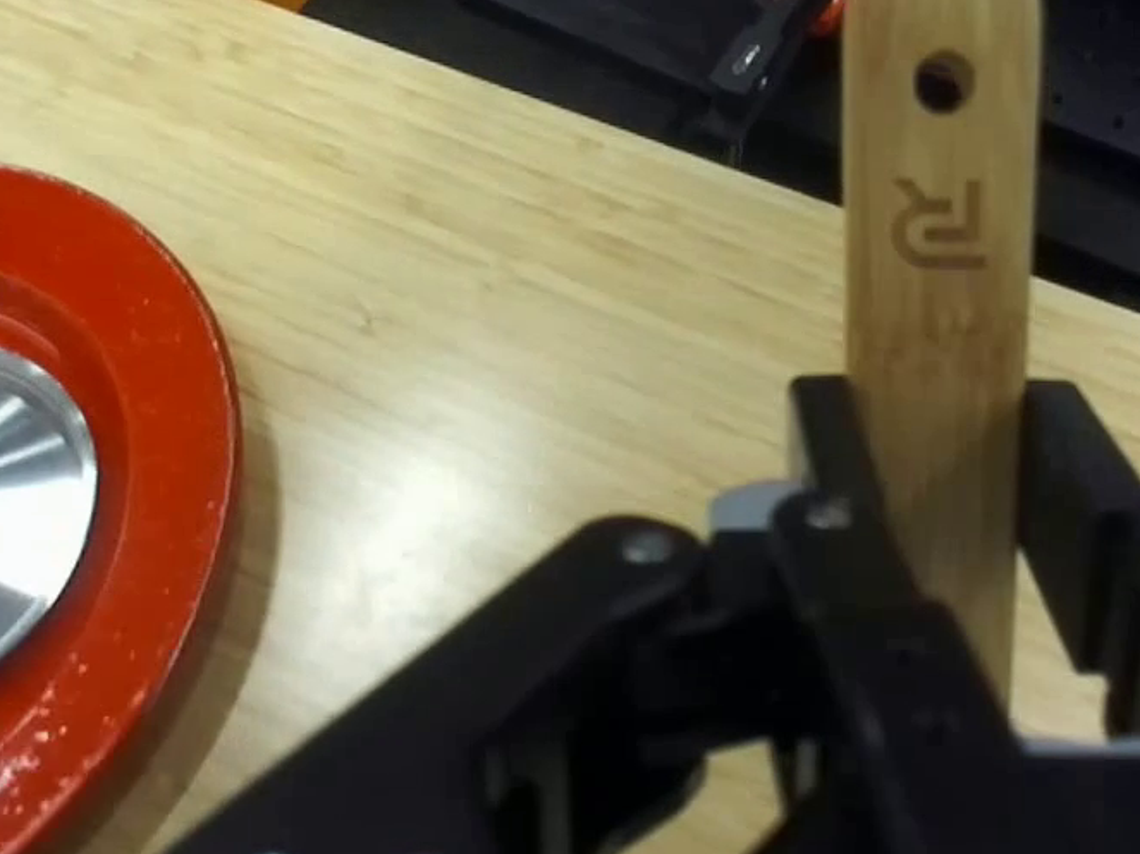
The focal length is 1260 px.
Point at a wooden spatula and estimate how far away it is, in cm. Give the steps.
Pixel: (944, 7)
Edge pixels: (846, 322), (1027, 322)
Span in pixels = 1027 - 846 = 181 px
True span ≈ 2.3 cm
Depth = focal length · true span / span in pixels = 1260 · 2.3 / 181 = 16.0 cm
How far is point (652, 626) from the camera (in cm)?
11.1
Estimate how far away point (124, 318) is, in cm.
38.5
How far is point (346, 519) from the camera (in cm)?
36.7
